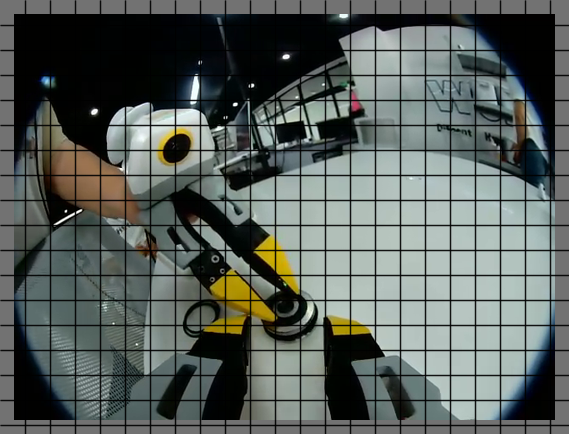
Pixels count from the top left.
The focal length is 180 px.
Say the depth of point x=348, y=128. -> Close to 246.0 cm.
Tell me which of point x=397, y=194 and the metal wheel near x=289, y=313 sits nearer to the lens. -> The metal wheel near x=289, y=313 is in front.
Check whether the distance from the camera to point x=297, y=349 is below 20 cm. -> Yep.
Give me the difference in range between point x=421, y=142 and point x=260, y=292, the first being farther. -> Something like 137.9 cm.
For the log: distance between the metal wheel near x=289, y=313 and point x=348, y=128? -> Straight line: 305.6 cm.
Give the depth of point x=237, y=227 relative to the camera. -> About 13.4 cm from the camera.
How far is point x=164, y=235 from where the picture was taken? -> About 10.8 cm from the camera.
